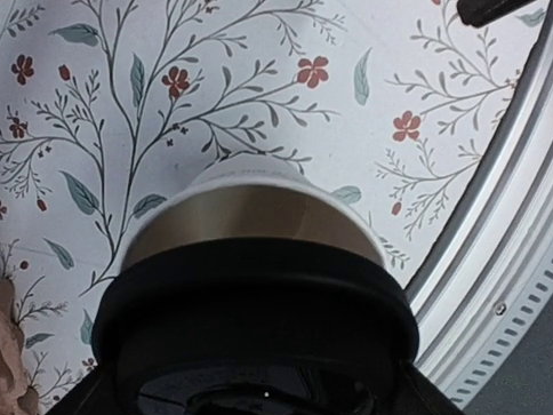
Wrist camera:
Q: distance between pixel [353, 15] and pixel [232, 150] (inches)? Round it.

Roughly 4 in.

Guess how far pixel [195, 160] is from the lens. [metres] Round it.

Pixel [195, 160] sits about 0.21 m away.

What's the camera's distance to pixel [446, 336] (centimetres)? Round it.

Roughly 27 cm from the viewpoint.

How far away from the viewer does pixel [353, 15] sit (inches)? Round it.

8 in, roughly.

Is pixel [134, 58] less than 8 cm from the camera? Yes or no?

No.

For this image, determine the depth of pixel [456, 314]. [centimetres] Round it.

It's about 26 cm away.

